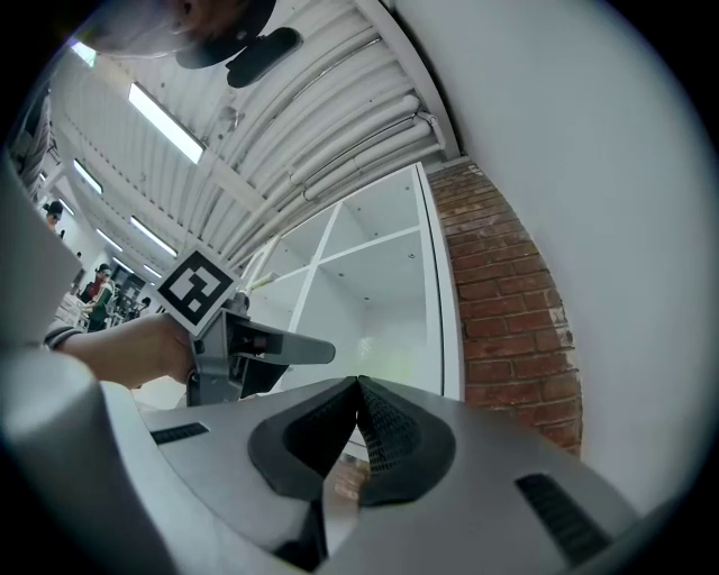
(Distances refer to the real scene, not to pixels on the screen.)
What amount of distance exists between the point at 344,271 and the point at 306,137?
1.49m

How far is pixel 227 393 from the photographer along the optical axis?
0.12 meters

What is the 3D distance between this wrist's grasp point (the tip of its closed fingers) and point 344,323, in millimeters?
352

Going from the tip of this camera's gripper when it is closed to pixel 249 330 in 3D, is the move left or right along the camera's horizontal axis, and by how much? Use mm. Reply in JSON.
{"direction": "left", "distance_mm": 93}

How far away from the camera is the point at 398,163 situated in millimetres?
928

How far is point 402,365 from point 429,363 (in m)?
0.27

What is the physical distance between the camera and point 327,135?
1085 millimetres

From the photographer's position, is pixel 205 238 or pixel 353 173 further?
pixel 205 238

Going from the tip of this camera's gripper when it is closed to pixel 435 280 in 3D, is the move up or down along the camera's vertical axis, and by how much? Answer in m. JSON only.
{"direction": "up", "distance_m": 0.065}

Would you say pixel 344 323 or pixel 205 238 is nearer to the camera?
pixel 344 323

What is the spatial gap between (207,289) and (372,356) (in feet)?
1.42

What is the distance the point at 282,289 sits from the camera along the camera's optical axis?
555 millimetres

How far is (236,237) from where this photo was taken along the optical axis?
1690 mm

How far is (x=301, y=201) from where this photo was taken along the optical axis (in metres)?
1.23

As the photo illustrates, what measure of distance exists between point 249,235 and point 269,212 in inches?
19.92

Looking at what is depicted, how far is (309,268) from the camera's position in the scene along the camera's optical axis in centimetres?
42.5

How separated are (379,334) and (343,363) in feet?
0.45

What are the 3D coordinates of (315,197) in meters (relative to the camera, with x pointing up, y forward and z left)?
(0.711, 1.198, 0.349)

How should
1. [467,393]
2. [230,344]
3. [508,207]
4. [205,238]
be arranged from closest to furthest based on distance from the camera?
[230,344] → [467,393] → [508,207] → [205,238]

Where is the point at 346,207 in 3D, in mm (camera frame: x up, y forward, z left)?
(296, 578, 49)

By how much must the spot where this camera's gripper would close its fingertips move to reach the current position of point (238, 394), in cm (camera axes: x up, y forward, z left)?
(-5.0, 2.3, 11.2)

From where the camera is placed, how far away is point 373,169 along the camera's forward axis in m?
1.00

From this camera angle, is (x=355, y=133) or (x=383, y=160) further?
(x=383, y=160)

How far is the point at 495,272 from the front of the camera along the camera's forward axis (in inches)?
17.82

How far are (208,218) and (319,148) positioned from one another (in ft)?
7.02

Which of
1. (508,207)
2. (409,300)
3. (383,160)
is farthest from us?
(383,160)

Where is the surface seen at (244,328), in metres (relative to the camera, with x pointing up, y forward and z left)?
(-0.035, 0.133, 0.104)
